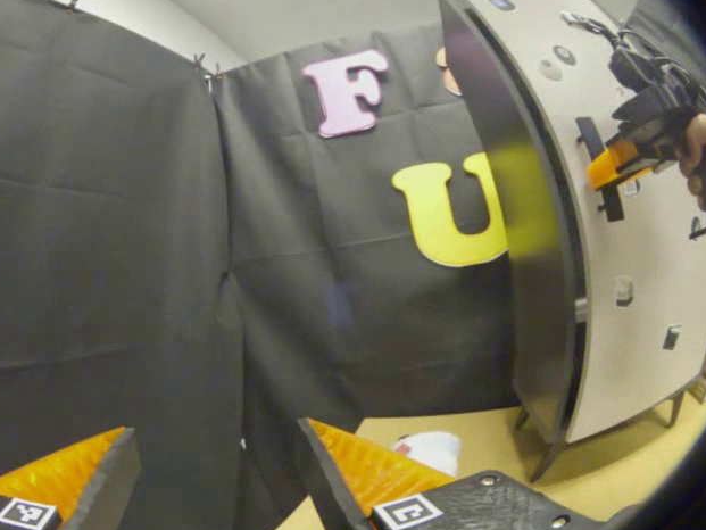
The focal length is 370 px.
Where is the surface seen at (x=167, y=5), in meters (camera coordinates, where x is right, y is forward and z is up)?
(-1.000, 1.576, 1.960)

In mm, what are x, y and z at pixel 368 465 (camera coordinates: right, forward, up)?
(13, 113, -79)

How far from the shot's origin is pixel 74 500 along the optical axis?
6.2 centimetres

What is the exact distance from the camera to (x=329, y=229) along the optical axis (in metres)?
1.068

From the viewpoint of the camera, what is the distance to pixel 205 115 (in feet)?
3.684

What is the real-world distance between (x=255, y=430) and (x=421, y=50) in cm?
156.7

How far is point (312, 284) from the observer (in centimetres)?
106.3

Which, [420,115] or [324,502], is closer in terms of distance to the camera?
[324,502]

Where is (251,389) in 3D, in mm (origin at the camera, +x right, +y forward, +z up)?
(-296, 1075, -458)

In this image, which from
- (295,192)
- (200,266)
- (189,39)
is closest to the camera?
(200,266)

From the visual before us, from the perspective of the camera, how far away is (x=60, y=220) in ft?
1.751

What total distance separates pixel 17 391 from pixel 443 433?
782 millimetres

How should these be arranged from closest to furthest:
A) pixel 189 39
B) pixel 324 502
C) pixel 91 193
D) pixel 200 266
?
pixel 324 502 < pixel 91 193 < pixel 200 266 < pixel 189 39

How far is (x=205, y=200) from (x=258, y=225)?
0.189m

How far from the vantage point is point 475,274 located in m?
0.978

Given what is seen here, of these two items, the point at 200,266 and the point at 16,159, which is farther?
the point at 200,266

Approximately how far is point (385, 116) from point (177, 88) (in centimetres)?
71.4

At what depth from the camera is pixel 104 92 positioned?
26.64 inches

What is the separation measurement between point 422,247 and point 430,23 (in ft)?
3.126

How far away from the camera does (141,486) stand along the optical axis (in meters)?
0.588

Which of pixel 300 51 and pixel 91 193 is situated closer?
pixel 91 193

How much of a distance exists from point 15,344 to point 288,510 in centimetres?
115.8

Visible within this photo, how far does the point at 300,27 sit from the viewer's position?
2263mm
